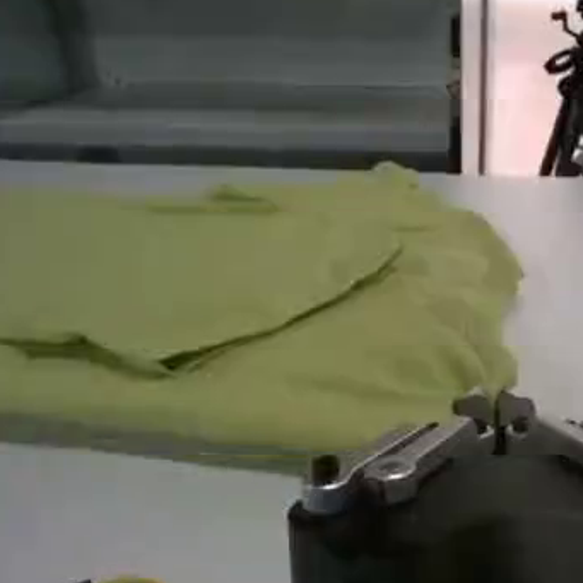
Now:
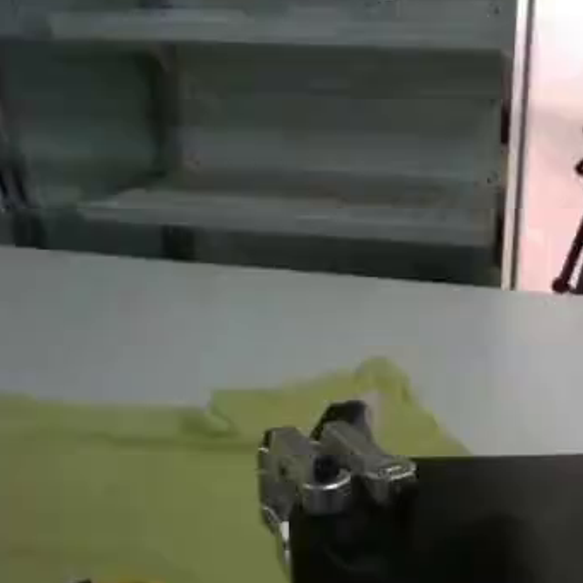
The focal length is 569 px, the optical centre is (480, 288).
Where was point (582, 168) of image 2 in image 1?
[552, 66]
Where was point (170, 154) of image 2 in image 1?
[82, 70]
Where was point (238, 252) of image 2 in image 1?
hidden
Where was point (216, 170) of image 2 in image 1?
[139, 89]
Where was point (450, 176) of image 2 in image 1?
[405, 85]
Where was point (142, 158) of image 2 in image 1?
[52, 75]
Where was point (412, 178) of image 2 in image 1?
[363, 89]
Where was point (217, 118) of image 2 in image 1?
[134, 27]
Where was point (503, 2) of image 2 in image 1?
out of view
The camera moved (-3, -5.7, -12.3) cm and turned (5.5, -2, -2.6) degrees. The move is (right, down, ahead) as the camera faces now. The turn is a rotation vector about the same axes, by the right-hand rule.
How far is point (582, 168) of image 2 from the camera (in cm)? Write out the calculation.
In image 1: (552, 66)
Lens distortion: small
Corrected for the turn = (552, 66) rotated by (-5.5, 2, 2.6) degrees = (578, 130)
Parallax in y = 130 - 168 = -38 px
Pixels from centre = 130 - 288 = -158 px
Depth = (focal length × move down - pixels from centre × move ahead) / parallax = (569 × (-5.7) - (-158) × (-12.3)) / (-38) = (-3243.3 - 1943.4) / (-38) = -5186.7 / (-38) = 136.5 cm
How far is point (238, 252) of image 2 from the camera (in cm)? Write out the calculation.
In image 1: hidden, so can't triangulate
Depth by eye ≈ 155.9 cm
